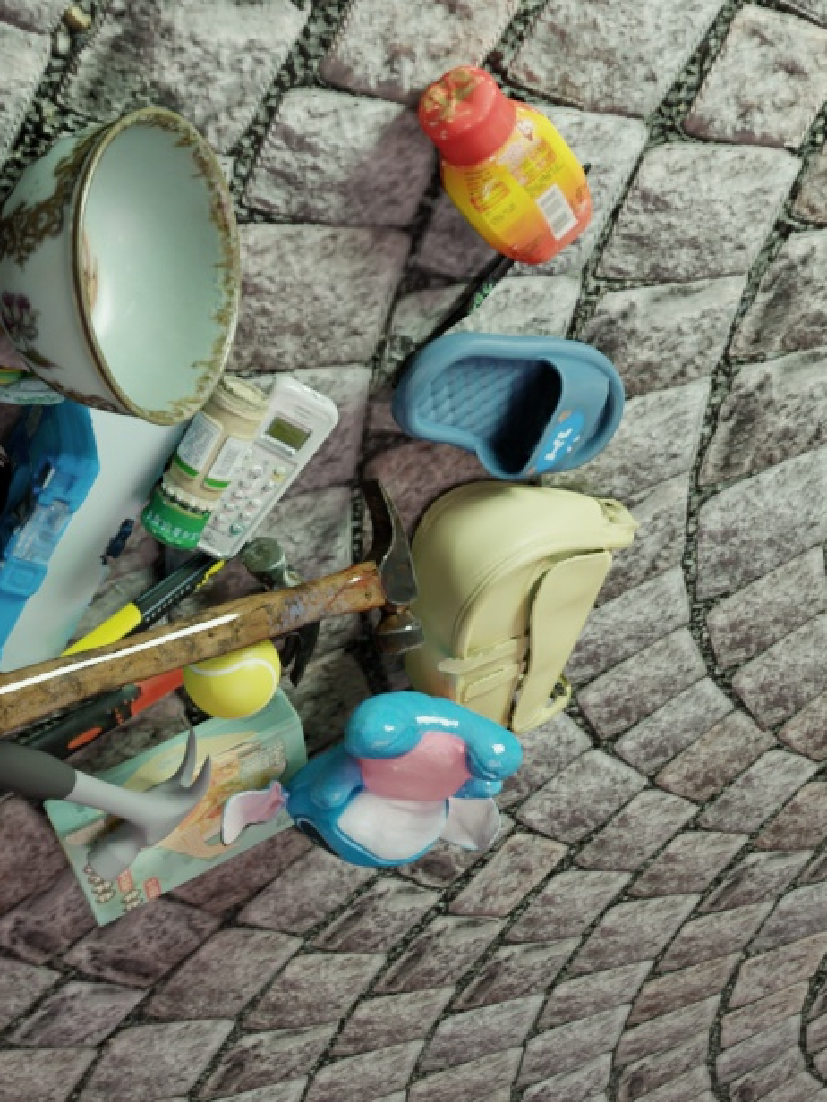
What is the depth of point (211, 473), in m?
1.00
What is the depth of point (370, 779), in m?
1.15
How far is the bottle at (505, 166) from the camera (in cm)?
95.4
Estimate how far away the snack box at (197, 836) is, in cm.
123.7
